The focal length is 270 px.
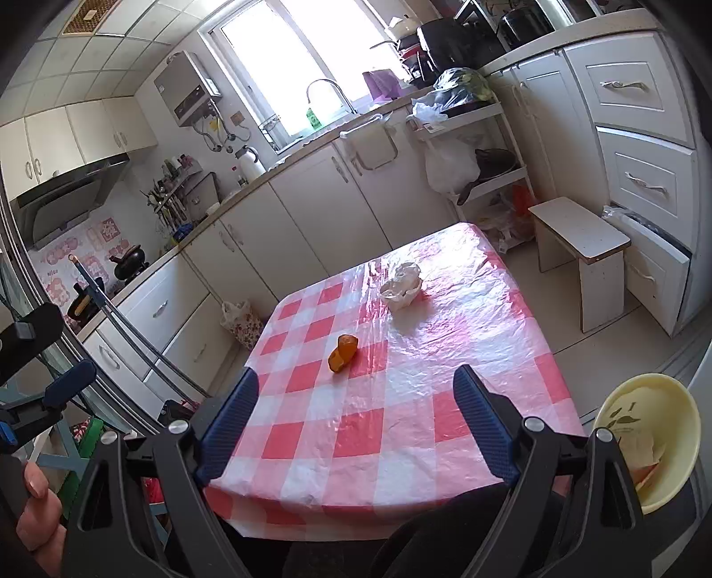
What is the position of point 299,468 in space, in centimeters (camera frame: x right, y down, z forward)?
(-6.2, 18.8, 25.4)

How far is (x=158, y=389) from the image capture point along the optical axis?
99.5 cm

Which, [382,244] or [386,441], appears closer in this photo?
[386,441]

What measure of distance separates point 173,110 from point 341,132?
4.497ft

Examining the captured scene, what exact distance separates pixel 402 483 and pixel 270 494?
152mm

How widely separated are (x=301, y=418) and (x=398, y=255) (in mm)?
372

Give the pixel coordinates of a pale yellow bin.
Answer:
[658,435]

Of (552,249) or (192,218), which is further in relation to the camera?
(192,218)

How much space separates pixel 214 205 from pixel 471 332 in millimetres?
1698

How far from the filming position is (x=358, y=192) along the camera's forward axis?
3.955 feet

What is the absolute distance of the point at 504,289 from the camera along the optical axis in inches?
12.51

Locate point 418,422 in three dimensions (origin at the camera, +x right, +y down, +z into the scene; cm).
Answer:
(6.0, 12.1, 24.0)

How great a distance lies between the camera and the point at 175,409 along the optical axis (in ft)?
2.500

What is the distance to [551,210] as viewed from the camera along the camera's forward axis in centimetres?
67.0

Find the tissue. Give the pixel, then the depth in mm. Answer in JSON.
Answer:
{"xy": [402, 290], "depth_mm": 398}

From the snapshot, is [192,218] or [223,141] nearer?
[223,141]

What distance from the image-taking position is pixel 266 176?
118.5cm

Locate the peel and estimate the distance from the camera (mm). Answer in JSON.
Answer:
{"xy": [341, 352], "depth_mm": 366}

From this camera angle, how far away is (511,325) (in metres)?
0.269

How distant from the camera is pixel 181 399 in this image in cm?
109.5
